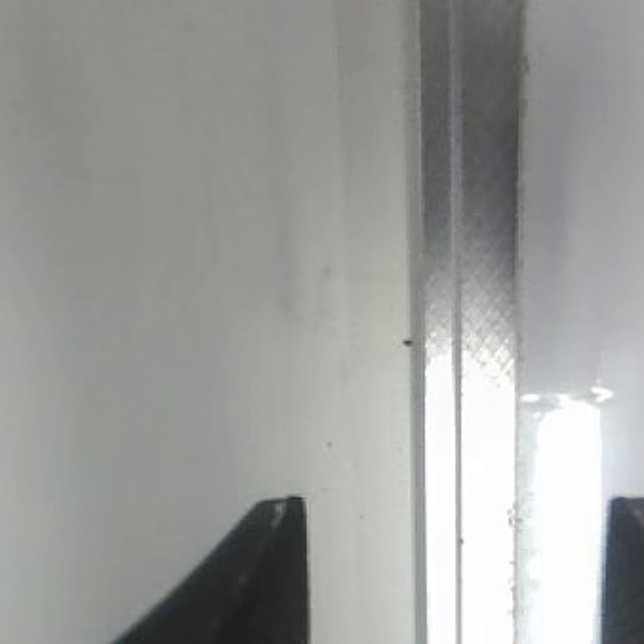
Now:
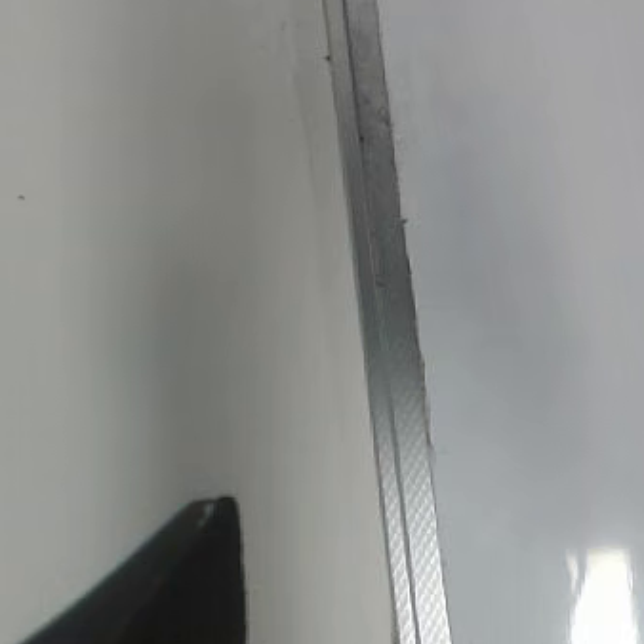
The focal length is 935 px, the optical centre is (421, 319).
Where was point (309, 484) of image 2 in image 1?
out of view
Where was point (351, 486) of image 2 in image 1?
out of view
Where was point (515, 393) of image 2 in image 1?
out of view
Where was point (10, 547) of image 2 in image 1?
out of view
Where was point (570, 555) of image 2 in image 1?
out of view
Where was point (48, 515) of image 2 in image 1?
out of view
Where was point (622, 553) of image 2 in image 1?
out of view
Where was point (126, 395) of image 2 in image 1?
out of view
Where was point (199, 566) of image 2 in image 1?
on the gripper
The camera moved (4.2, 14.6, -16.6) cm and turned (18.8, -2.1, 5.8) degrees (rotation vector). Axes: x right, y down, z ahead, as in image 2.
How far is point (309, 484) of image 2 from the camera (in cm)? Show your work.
Same point in image 1: out of view, so can't triangulate
Depth ≈ 30.6 cm
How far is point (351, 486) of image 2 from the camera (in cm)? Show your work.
Same point in image 1: out of view, so can't triangulate
Depth ≈ 30.6 cm
